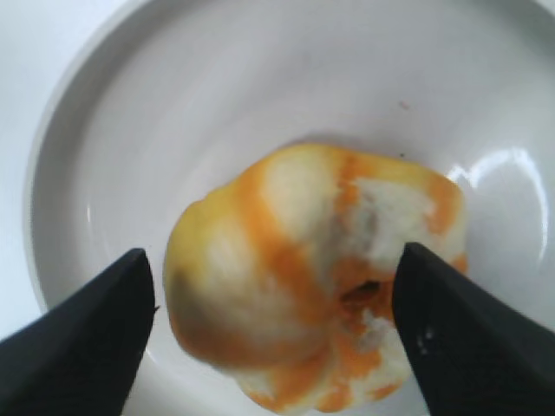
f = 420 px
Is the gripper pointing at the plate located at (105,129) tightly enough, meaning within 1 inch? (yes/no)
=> No
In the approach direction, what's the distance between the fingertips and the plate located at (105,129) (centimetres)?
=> Around 5.0 centimetres
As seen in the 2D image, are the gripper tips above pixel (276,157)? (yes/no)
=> No
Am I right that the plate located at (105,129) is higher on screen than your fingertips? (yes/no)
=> Yes
